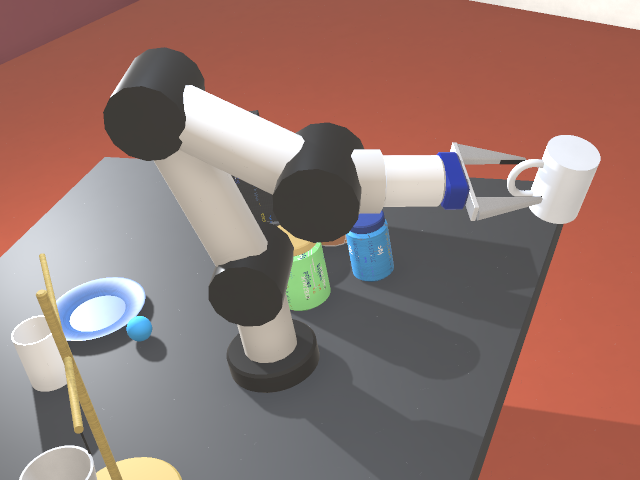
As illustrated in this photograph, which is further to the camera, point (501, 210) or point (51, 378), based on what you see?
point (51, 378)

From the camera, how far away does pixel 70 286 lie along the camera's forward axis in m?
1.72

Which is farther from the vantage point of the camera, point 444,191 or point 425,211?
point 425,211

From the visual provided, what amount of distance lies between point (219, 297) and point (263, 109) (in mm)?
2393

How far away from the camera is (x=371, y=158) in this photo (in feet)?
3.83

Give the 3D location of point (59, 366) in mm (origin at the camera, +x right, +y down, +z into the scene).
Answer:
(-390, 189, 1485)

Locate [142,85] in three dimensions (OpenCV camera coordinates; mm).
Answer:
(-208, -181, 1163)

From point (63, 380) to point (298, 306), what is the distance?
373 mm

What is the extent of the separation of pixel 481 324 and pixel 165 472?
501mm

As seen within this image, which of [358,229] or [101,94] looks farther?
[101,94]

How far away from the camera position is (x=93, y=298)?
5.495ft

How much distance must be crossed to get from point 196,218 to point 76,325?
1.454ft

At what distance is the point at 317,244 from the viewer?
59.70 inches

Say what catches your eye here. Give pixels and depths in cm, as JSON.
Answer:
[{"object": "jar", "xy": [370, 248], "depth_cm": 154.4}]

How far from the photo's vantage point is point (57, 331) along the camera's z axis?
1108mm

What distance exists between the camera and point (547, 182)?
121.8 cm

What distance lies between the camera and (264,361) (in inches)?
55.57

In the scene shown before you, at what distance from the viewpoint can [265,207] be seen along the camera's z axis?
1741 millimetres
